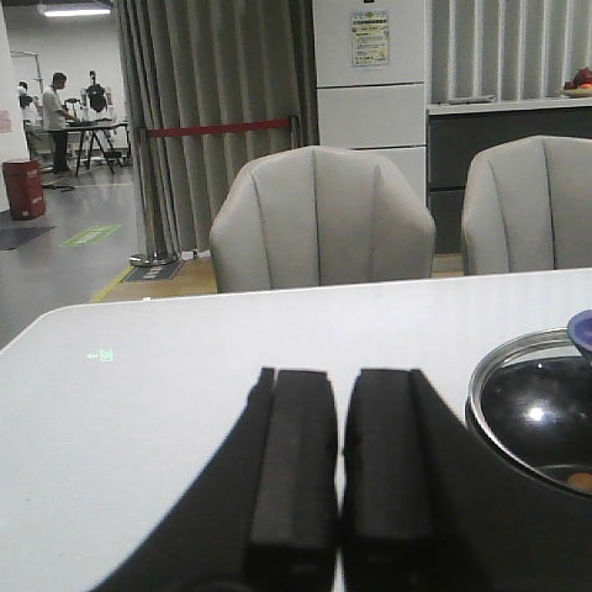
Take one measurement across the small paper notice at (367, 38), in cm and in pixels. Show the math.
Physical size ≈ 18.5 cm
Edges: (352, 38), (389, 38)
Size in the image = 389 − 352 = 37 px
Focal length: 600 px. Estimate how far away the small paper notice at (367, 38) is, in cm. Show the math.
Depth = focal length × physical size / size in the image = 600 × 18.5 / 37 = 300.0 cm
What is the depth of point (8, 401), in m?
0.586
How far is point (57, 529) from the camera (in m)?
0.412
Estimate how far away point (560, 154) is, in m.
1.381
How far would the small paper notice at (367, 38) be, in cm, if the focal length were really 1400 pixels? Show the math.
Depth = focal length × physical size / size in the image = 1400 × 18.5 / 37 = 700.0 cm
